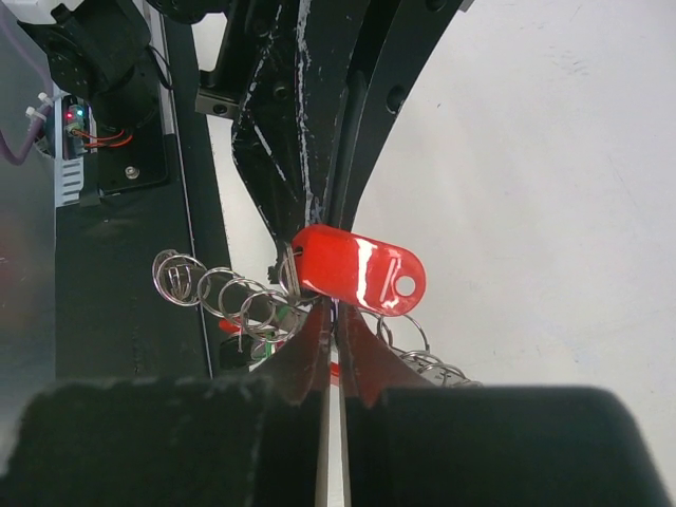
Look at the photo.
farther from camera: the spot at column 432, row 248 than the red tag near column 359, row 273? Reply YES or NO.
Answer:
YES
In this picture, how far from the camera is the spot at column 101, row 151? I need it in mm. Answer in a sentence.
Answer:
The range from the camera to the spot at column 101, row 151 is 436 mm.
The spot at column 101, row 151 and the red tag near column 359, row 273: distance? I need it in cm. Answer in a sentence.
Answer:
The direct distance between the spot at column 101, row 151 and the red tag near column 359, row 273 works out to 41.5 cm.
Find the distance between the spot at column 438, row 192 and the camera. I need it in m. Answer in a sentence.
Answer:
From the lens, the spot at column 438, row 192 is about 0.451 m away.
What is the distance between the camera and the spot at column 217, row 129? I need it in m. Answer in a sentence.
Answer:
The spot at column 217, row 129 lies at roughly 0.465 m from the camera.
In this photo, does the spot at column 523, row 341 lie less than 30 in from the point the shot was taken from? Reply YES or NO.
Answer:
YES
